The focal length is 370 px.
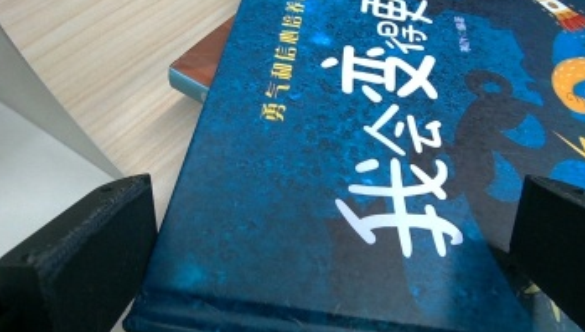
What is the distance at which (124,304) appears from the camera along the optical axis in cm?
7.4

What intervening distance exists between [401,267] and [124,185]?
0.207ft

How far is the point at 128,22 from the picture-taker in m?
0.197

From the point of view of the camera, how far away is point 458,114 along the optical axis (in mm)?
109

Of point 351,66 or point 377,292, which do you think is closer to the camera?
point 377,292

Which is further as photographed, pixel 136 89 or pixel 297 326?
pixel 136 89

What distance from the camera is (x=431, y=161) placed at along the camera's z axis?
98 millimetres

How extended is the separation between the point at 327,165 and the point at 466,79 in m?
0.064

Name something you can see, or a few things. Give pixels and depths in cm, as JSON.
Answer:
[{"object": "blue book", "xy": [349, 170], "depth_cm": 9.5}]

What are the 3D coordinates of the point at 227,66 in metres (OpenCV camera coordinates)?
(-0.020, -0.031, 0.114)

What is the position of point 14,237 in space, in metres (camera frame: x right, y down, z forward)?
(-0.100, 0.026, 0.132)

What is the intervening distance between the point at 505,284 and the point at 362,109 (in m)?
0.057

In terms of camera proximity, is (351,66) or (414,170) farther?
(351,66)

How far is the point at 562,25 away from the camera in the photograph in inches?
6.07

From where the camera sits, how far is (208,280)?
0.078m

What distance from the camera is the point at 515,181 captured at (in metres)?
0.097

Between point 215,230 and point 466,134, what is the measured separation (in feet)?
0.246

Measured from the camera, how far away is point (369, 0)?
0.150m
